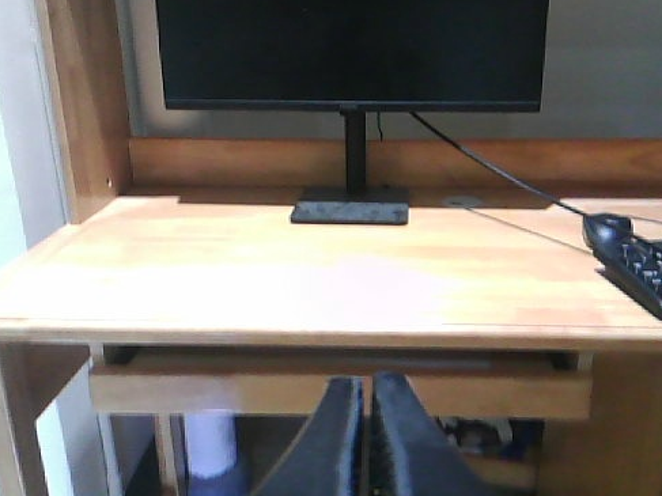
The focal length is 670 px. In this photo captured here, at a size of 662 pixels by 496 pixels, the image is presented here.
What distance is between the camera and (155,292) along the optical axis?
0.747m

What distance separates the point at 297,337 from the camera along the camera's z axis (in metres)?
0.674

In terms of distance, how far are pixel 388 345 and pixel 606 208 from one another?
1.683 ft

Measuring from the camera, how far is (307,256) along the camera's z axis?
849 millimetres

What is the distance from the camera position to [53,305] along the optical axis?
28.40 inches

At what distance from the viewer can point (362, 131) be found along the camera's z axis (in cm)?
105.9

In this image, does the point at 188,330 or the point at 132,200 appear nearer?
the point at 188,330

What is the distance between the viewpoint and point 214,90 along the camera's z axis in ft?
3.203

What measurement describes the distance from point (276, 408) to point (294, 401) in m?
0.020

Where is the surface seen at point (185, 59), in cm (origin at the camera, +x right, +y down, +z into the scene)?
(-20.2, -26.5, 96.3)

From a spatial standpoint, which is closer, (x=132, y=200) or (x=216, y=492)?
(x=132, y=200)

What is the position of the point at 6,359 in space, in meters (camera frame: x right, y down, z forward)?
(-0.345, 0.119, 0.743)

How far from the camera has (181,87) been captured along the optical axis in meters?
0.977

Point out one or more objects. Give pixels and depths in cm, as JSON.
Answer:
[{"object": "monitor", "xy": [354, 27], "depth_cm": 93.2}]

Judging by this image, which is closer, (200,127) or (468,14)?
(468,14)

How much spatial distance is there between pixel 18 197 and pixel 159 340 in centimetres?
41.6

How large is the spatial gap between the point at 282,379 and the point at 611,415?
0.478 m

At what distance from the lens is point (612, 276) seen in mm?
764
